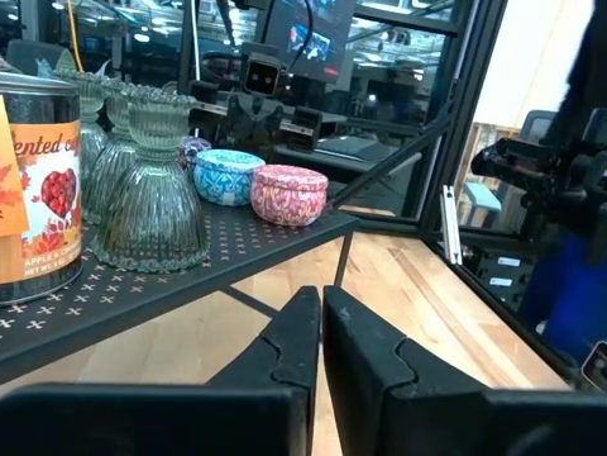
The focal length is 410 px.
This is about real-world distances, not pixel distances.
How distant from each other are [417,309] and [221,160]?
0.33 meters

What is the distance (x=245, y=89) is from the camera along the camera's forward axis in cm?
55.5

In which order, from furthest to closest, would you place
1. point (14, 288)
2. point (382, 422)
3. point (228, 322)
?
point (228, 322), point (14, 288), point (382, 422)

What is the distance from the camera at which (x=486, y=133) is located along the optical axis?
114.34 inches

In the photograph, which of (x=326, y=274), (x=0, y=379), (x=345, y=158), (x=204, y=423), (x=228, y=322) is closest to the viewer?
(x=204, y=423)

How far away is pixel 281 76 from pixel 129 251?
42.4 centimetres

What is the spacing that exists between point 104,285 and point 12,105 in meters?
0.09

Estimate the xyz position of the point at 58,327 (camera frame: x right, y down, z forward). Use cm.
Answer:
(-9.9, 4.0, 15.9)

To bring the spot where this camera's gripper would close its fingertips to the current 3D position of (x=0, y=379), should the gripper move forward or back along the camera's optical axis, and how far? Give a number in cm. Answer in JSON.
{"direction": "forward", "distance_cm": 2.9}

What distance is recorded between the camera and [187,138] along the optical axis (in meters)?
0.39

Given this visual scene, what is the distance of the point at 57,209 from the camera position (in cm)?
17.2

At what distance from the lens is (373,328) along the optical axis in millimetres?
79

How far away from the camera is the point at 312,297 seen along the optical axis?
9.7cm

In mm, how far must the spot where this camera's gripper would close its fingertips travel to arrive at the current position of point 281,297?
393

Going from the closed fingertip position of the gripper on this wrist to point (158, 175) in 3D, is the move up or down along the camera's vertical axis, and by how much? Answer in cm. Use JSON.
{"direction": "up", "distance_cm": 5.0}

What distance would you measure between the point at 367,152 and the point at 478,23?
56.3cm

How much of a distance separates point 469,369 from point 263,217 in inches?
10.73

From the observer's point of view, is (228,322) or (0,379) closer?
(0,379)

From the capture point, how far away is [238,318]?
43.3 cm

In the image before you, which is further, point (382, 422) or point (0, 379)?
point (0, 379)

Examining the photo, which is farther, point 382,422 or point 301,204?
point 301,204

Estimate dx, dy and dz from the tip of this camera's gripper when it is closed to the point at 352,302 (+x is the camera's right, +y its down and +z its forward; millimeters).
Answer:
(7, -4, -17)

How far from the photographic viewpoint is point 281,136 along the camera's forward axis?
1.865 ft

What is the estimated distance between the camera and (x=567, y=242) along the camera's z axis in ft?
2.76

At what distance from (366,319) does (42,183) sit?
0.15 meters

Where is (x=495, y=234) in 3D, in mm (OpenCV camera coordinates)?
(392, 14, 863)

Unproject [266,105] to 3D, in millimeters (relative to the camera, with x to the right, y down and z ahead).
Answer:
(-52, -167, 558)
